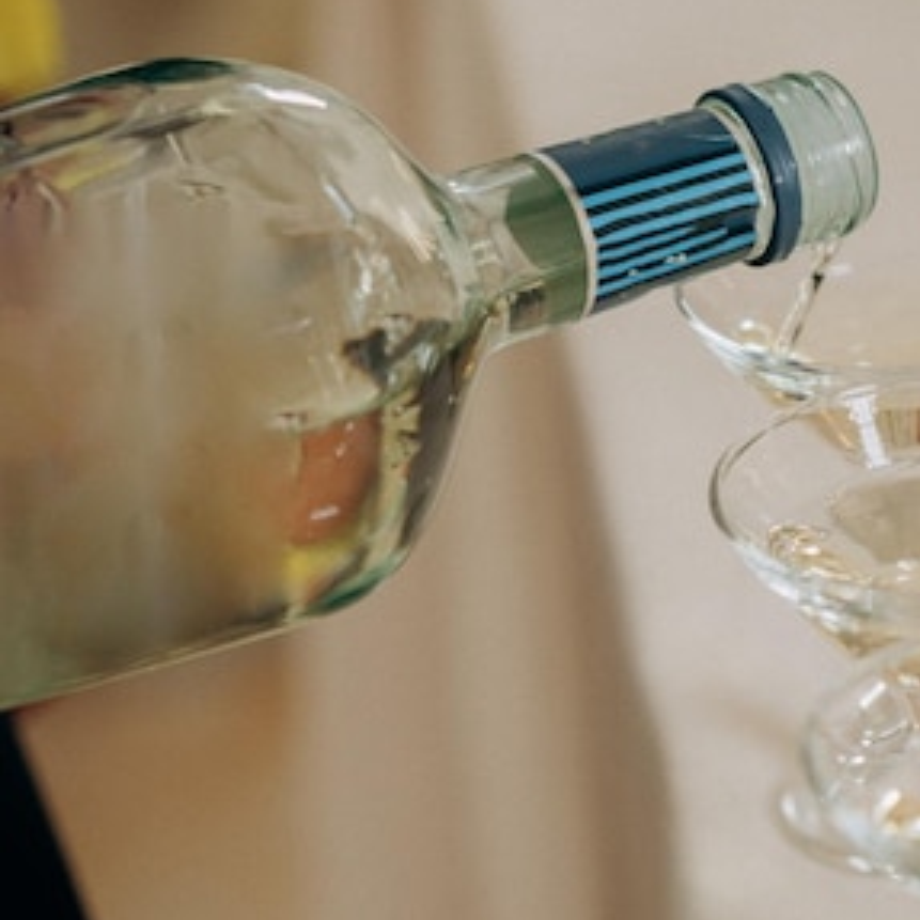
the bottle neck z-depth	30.5 inches
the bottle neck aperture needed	1.2 inches
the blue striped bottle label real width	1.1 inches
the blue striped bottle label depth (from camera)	30.5 inches
